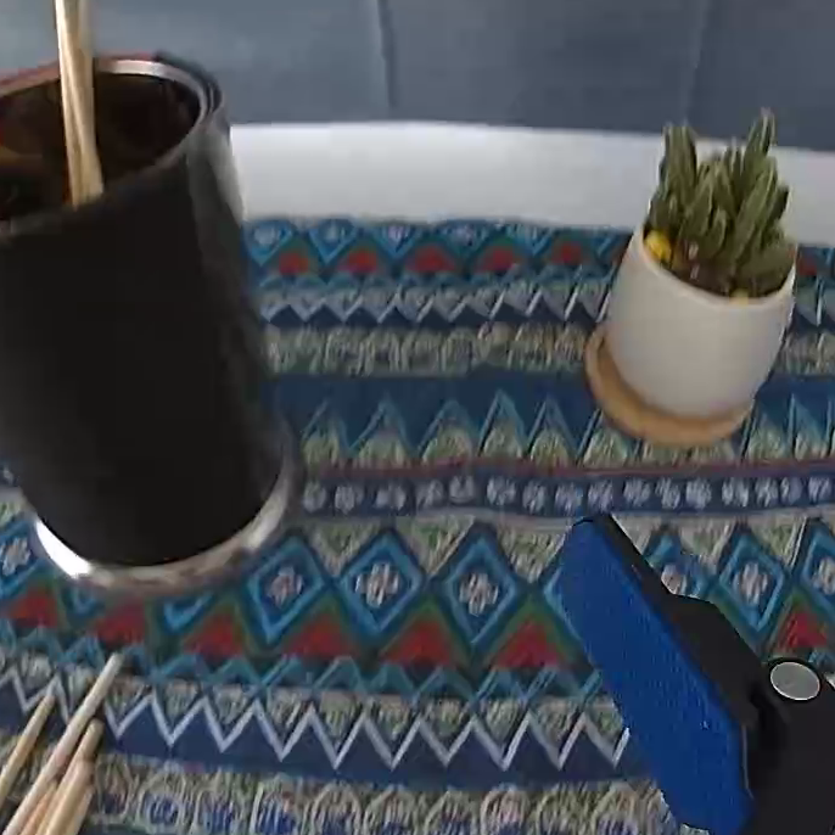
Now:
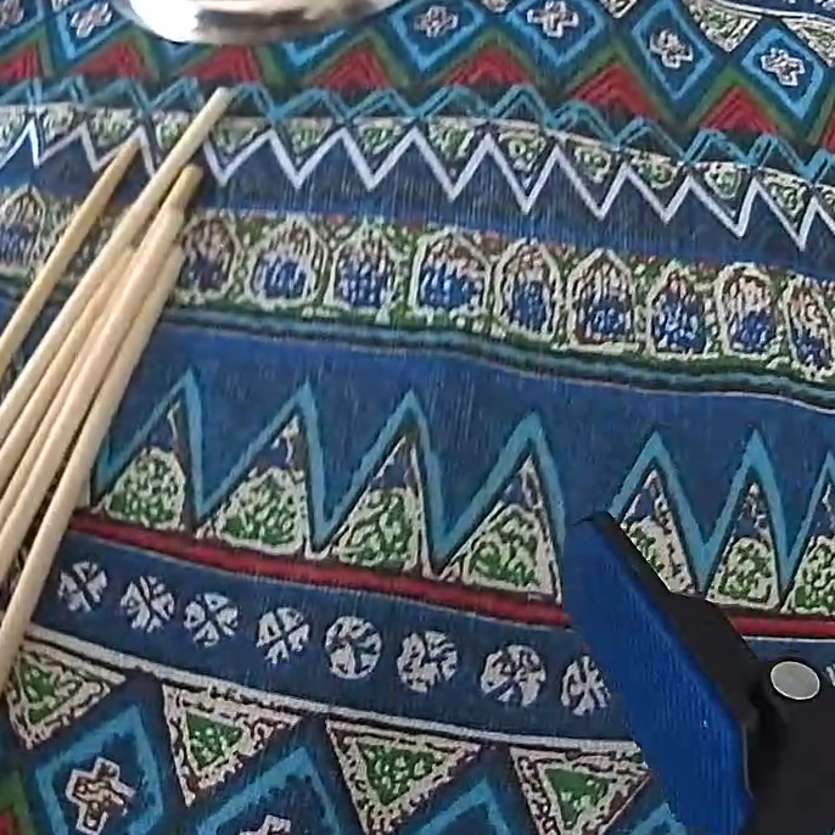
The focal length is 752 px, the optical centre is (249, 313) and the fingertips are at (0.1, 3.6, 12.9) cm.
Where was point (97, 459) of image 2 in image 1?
out of view
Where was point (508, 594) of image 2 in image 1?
out of view
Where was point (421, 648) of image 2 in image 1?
out of view
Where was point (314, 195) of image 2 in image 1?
[183, 751]
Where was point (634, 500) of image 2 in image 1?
out of view
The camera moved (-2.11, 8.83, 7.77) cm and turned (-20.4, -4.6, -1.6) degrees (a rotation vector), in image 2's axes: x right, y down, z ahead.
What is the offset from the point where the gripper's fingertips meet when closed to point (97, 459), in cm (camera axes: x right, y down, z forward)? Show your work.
Same point in image 1: out of view, so can't triangulate
Depth by eye ≈ 15.9 cm
Right of the camera = (x − centre x) × depth / focal length = (97 − 249) × 15.9 / 752 = -3.2 cm
Down from the camera = (y − centre y) × depth / focal length = (459 − 313) × 15.9 / 752 = 3.1 cm
From the fingertips = (right, down, depth) − fingertips = (-3.2, 3.1, 15.9) − (0.1, 3.6, 12.9) = (-3.3, -0.5, 3.0) cm
If I closed now, would that point be between the fingertips? no
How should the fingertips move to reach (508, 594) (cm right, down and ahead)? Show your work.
Same point in image 1: out of view, so can't triangulate
Depth by eye ≈ 13.0 cm
Right of the camera ≈ 4.9 cm
Down from the camera ≈ 5.4 cm
From the fingertips = (right, down, depth) − fingertips = (4.9, 5.4, 13.0) − (0.1, 3.6, 12.9) = (4.8, 1.8, 0.1) cm
If I closed now, would that point be between the fingertips? maybe
